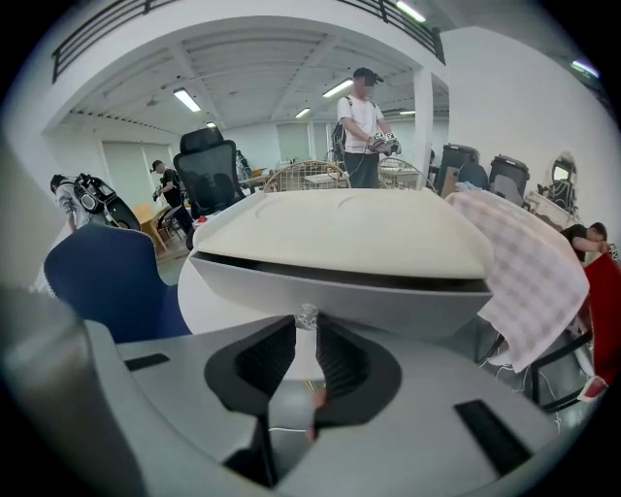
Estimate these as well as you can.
- spatial distance the surface at (x=283, y=237) to the silvery knob located at (x=307, y=315) (meters): 0.061
- the silvery knob located at (x=307, y=315) depth value (meters): 0.101
- the surface at (x=278, y=262) depth from viewpoint (meters): 0.103
- camera-to-surface at (x=227, y=166) distance (meters): 1.010
- depth order the surface at (x=361, y=284) vs the surface at (x=293, y=228) - farther: surface at (x=293, y=228)
